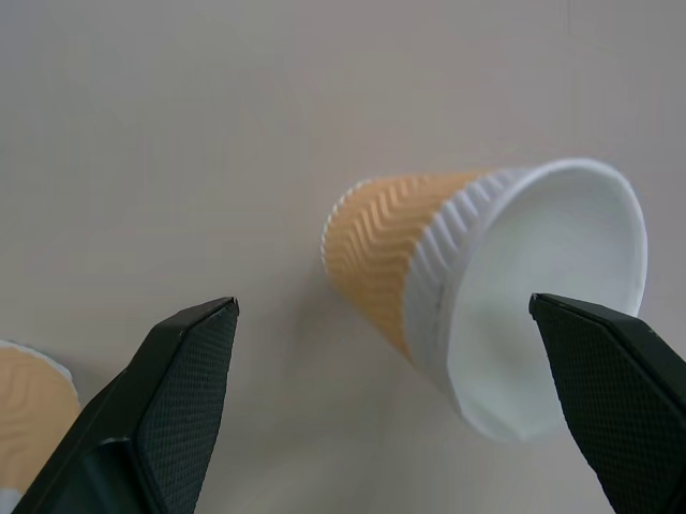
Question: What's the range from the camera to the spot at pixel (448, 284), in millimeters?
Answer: 93

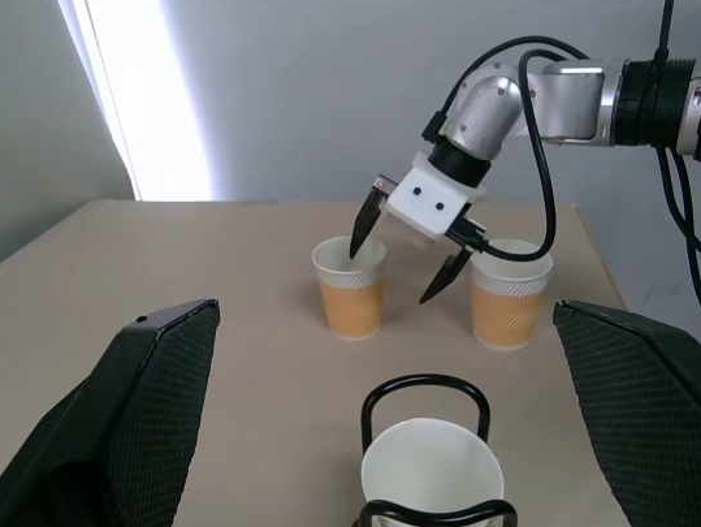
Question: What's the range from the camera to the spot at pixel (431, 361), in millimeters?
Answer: 454

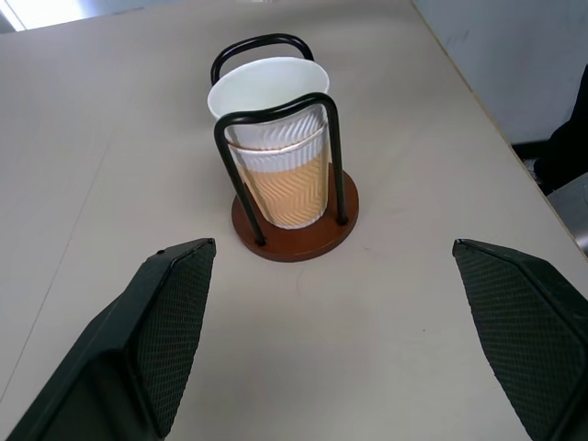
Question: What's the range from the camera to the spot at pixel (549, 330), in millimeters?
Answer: 67

